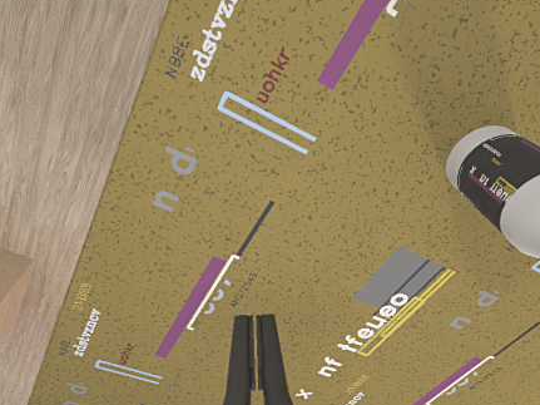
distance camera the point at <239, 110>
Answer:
21.5 centimetres.
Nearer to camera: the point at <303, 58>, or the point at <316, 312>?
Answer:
The point at <303, 58>.
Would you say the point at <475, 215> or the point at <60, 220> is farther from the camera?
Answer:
The point at <60, 220>.
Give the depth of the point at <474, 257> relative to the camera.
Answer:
28.2 centimetres.
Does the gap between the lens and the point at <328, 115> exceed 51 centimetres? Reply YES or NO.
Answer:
NO.
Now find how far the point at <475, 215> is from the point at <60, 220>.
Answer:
115.8 centimetres.
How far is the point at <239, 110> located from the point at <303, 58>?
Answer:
4.6 centimetres.
